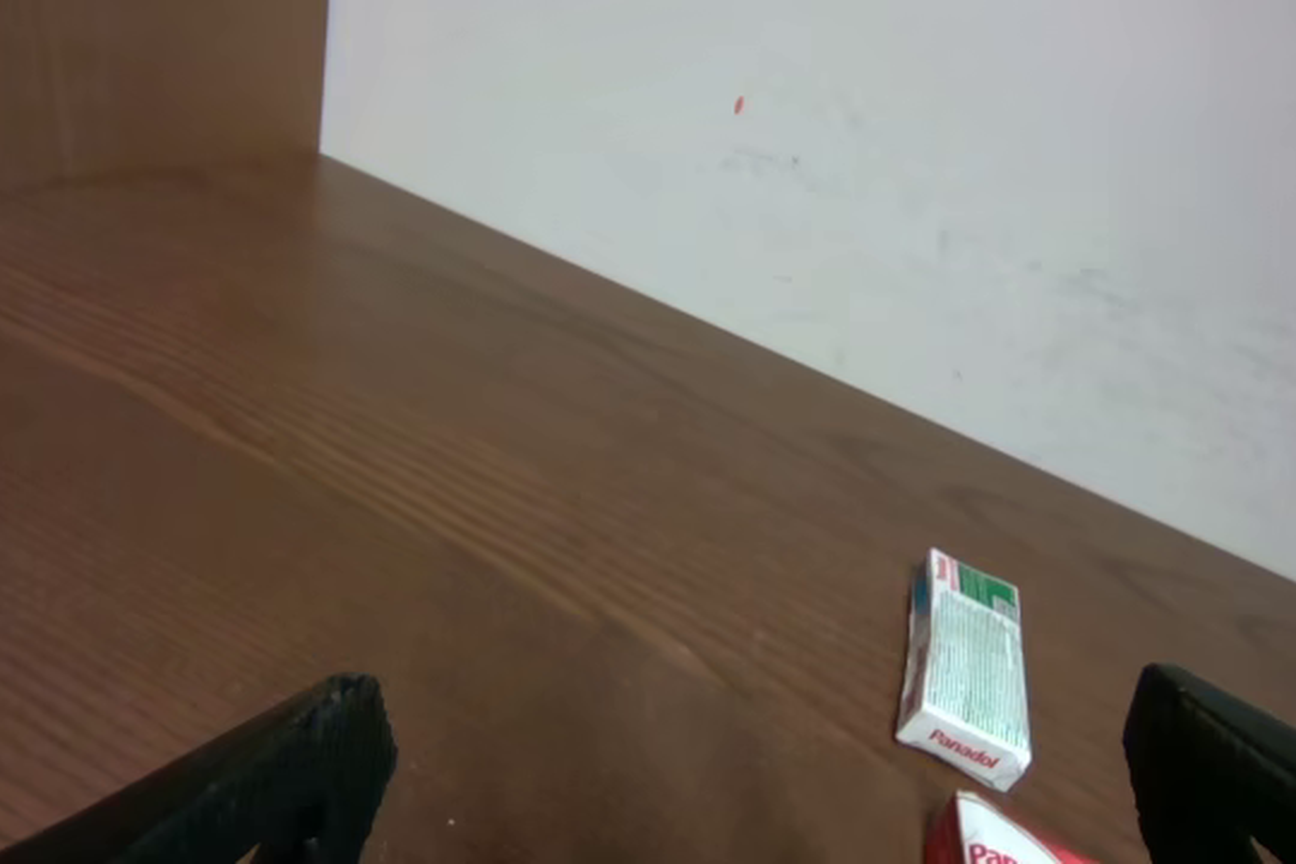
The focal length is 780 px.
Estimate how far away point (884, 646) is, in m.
0.379
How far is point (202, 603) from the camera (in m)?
0.280
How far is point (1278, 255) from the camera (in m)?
0.509
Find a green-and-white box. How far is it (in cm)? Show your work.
Location: (966, 682)
Edges: (909, 663), (1023, 677)
Apparent size = √((1023 - 909)² + (677 - 663)²) = 115 px
Actual size ≈ 5.2 cm
Distance = focal length × actual size / apparent size = 780 × 5.2 / 115 = 35.3 cm
